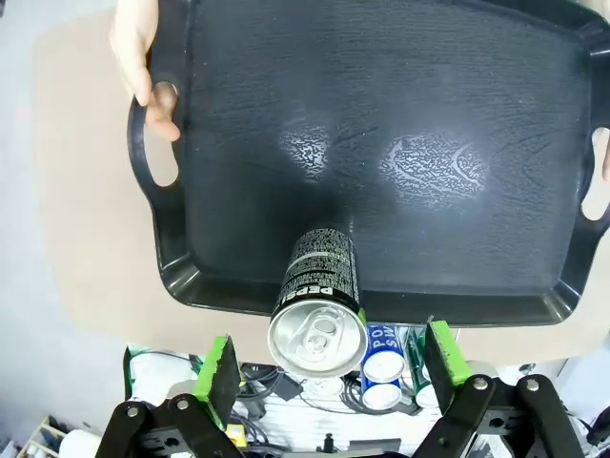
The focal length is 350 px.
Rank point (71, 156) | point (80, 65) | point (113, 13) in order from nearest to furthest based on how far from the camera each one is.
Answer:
point (113, 13), point (80, 65), point (71, 156)

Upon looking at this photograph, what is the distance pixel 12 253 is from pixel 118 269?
1907mm

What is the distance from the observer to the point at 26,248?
5.318 ft

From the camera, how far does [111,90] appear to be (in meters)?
0.428

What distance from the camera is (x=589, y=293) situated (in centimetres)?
49.4

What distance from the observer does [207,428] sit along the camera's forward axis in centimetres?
9.3

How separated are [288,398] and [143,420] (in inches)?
30.53

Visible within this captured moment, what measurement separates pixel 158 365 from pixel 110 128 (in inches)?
21.87

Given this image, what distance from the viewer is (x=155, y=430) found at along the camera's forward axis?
0.312 feet

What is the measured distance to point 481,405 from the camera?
90mm

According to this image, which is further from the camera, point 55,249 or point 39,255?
point 39,255

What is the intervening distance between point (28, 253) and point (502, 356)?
2337mm

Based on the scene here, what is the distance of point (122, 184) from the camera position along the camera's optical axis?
1.576 ft

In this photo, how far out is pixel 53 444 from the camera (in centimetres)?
216.1

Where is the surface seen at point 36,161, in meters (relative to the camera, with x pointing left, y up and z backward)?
(0.480, 0.129, -0.477)

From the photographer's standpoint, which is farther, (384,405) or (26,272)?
(26,272)

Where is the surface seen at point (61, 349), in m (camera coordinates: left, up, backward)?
(1.705, -0.814, -1.903)
